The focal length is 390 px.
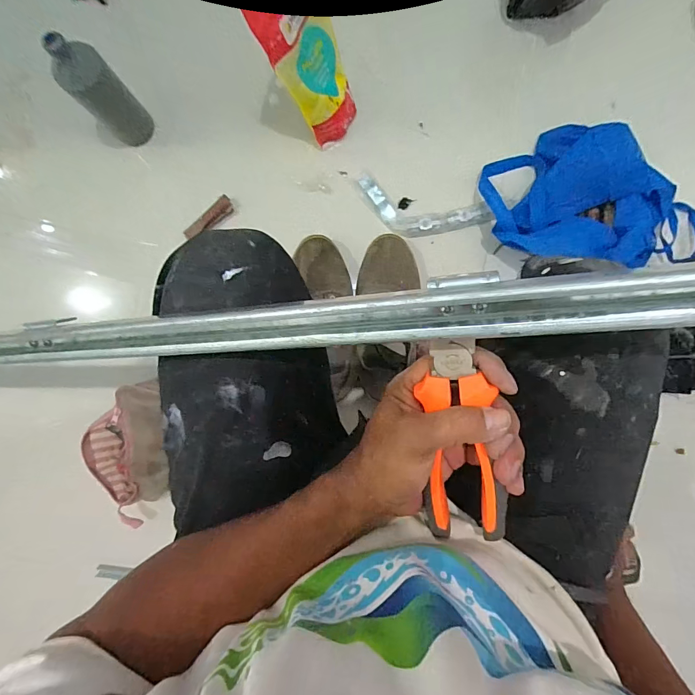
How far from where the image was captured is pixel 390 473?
26.0 cm

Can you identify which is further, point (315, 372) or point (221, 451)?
point (315, 372)

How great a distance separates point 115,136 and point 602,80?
2.949ft

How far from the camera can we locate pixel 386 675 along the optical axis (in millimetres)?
187

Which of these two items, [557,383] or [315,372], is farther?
[315,372]

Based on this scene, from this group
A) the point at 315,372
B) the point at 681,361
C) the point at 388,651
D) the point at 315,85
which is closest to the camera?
the point at 388,651

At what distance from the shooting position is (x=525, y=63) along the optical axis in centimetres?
73.1

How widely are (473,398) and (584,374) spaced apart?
0.099m

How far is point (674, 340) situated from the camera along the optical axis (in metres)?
0.669

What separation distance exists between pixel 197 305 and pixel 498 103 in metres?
0.780

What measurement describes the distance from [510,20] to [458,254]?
0.434 meters

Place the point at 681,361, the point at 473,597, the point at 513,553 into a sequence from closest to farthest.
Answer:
1. the point at 473,597
2. the point at 513,553
3. the point at 681,361

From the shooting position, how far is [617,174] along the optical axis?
0.651 meters

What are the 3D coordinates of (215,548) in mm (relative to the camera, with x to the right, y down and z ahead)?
(-93, 141, 275)

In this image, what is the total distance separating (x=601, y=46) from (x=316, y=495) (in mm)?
930

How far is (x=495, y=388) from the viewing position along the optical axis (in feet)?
0.869

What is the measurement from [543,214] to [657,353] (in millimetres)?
436

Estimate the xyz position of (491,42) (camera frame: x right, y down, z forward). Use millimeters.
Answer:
(276, -583, 748)

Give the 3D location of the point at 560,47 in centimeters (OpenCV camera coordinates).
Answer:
(38.8, -54.6, 71.1)

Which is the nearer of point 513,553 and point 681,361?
point 513,553

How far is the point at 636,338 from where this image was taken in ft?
0.940

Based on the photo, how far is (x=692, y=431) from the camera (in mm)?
729

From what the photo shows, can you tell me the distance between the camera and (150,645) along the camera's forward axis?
0.794 ft
